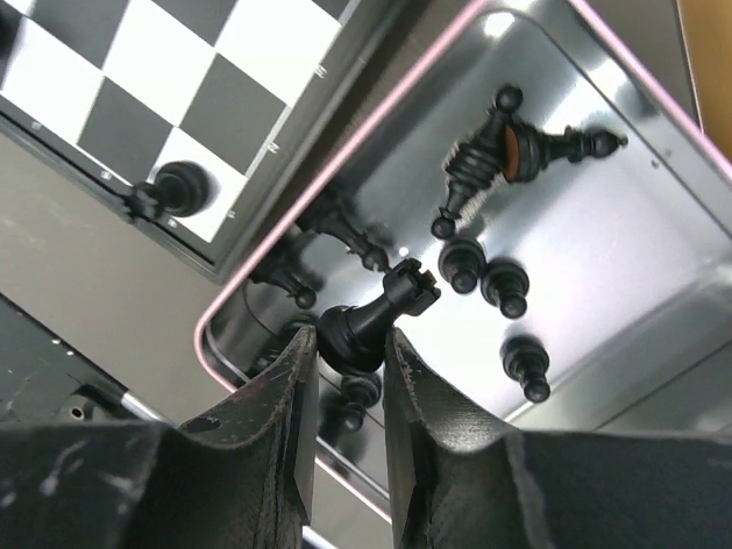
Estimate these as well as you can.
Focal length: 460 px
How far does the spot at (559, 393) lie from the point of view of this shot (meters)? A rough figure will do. 0.23
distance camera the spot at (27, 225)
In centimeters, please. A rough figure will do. 24
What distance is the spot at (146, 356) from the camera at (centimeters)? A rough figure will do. 26
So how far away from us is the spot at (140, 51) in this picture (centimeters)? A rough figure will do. 18
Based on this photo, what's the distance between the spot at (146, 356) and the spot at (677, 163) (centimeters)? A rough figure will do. 28
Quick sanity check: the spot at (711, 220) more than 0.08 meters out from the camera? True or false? true
